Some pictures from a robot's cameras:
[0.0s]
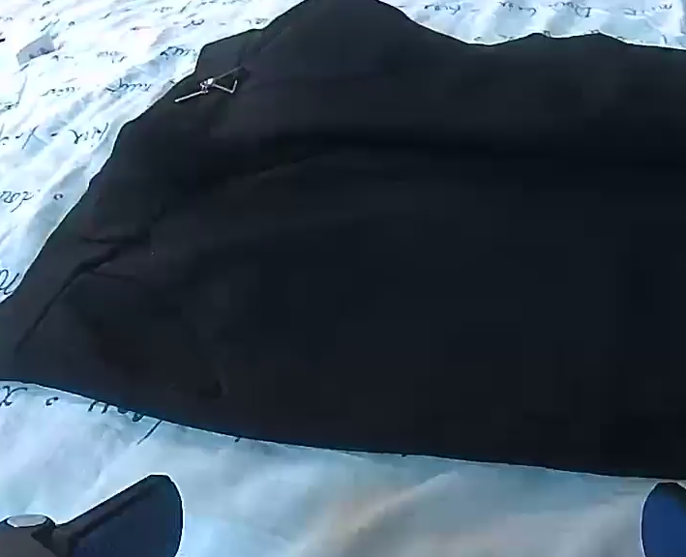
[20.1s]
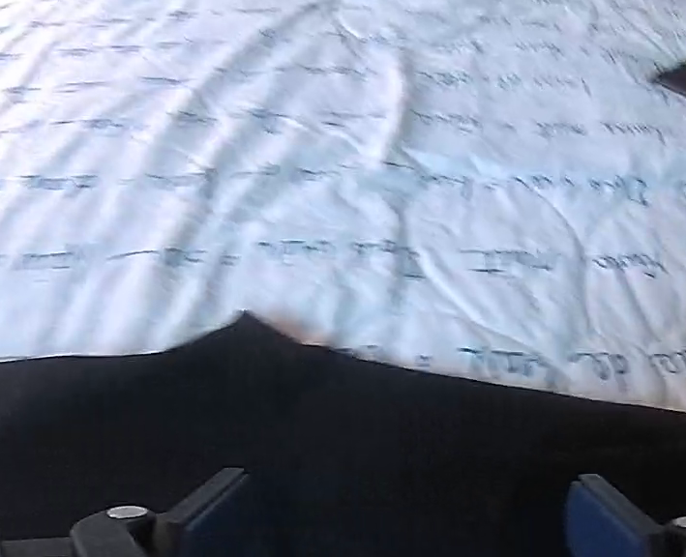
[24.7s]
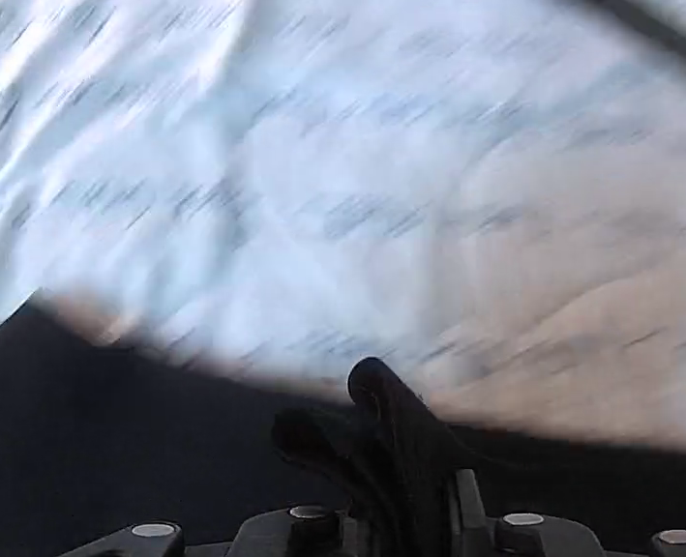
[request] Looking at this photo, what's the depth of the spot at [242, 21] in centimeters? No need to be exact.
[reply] 33 cm
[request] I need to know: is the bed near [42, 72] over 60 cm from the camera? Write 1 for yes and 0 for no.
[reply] 0
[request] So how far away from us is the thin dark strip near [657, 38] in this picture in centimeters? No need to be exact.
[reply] 40 cm
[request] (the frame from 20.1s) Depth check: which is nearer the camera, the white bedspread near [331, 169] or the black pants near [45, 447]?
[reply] The black pants
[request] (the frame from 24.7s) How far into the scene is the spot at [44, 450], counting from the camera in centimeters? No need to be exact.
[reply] 18 cm
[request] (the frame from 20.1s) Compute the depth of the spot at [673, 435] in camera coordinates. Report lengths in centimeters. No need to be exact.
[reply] 23 cm
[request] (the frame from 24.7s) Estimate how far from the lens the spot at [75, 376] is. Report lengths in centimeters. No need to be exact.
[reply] 19 cm
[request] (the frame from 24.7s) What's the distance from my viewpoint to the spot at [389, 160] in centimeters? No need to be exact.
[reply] 28 cm
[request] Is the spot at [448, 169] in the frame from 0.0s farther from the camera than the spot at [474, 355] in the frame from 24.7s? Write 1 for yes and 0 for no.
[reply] 1
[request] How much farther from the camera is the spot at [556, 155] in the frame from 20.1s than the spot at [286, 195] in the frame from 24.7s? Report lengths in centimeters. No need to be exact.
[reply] 13 cm
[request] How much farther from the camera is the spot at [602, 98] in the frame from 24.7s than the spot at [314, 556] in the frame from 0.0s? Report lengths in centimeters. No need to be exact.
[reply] 17 cm
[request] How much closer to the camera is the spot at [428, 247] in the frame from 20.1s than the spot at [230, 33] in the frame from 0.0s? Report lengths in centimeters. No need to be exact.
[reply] 20 cm
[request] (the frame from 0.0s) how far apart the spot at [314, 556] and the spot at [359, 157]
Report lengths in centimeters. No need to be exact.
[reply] 20 cm
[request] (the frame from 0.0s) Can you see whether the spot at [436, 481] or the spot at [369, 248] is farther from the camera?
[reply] The spot at [369, 248]
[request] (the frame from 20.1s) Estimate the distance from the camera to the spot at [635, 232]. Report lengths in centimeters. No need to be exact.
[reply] 34 cm
